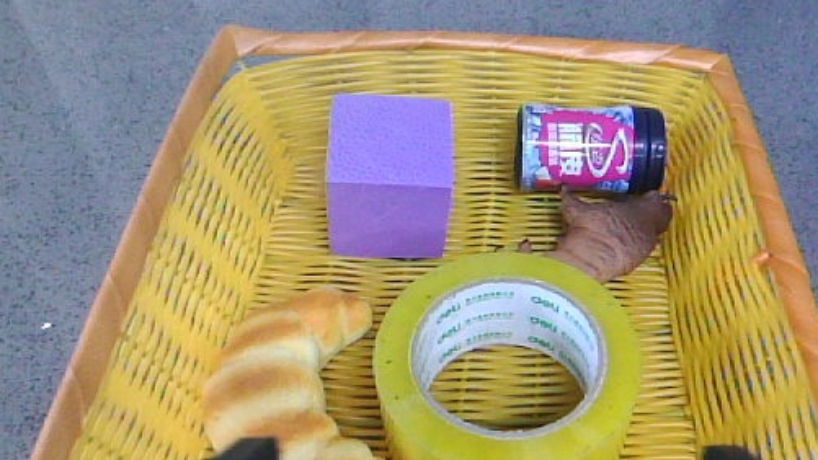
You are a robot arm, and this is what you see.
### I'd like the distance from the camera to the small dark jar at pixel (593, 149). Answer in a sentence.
Its depth is about 430 mm.

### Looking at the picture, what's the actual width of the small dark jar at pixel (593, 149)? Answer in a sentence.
I'd say 45 mm.

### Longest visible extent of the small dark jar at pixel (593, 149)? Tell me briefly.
About 80 mm.

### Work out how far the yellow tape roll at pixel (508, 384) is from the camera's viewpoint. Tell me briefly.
About 386 mm.

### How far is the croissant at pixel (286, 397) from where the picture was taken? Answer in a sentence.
I'd estimate 328 mm.

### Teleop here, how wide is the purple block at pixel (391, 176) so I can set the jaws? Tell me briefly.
Somewhere near 60 mm.

